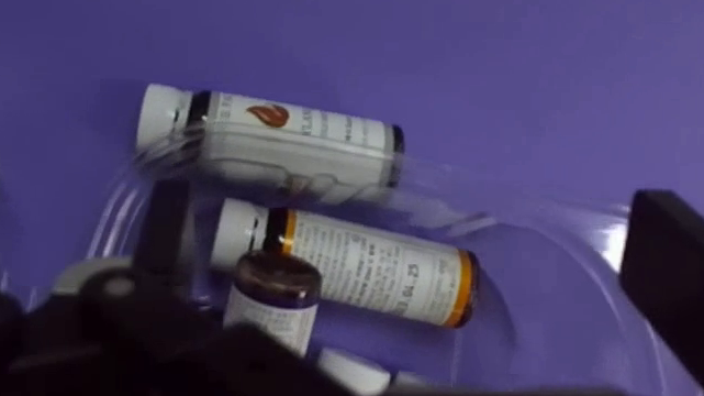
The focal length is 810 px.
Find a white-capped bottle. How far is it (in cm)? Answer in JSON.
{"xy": [406, 276], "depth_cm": 23.1}
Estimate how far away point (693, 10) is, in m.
0.270
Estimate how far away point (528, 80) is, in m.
0.264
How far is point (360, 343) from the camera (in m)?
0.249
